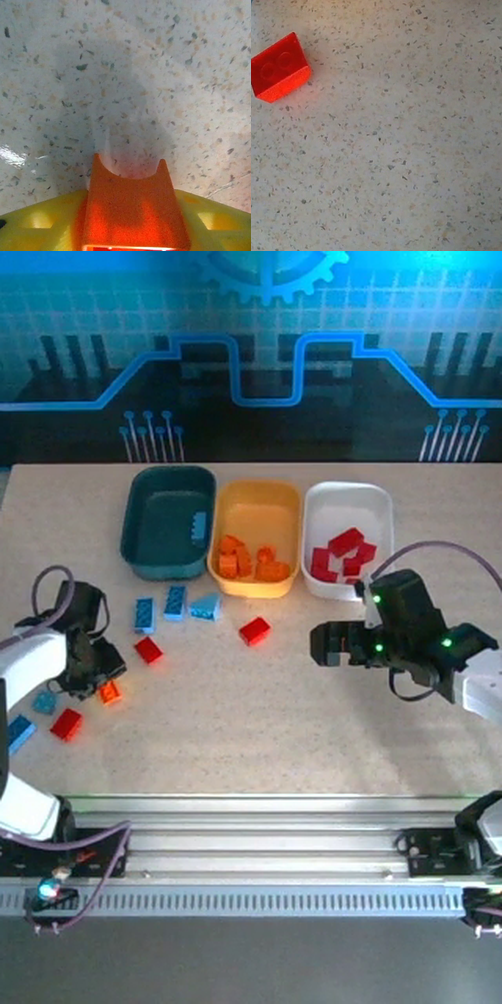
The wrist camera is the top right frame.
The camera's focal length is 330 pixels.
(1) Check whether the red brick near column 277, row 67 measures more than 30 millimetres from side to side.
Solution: yes
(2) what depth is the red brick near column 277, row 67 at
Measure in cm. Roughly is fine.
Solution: From the viewpoint of this photo, the red brick near column 277, row 67 is 25 centimetres away.
